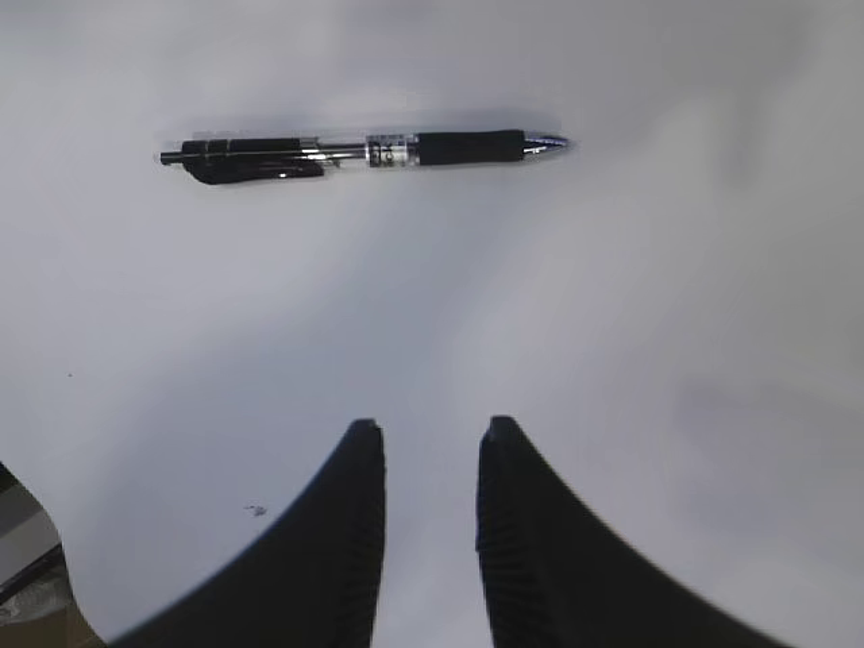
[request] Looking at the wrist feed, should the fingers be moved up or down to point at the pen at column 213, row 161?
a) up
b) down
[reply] a
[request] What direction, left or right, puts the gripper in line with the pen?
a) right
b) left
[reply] b
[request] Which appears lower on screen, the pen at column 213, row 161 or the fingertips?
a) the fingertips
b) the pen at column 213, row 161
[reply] a
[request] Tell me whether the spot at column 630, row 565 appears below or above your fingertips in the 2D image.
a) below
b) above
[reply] a
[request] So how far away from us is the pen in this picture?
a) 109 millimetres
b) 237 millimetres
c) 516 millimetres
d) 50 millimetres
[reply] b
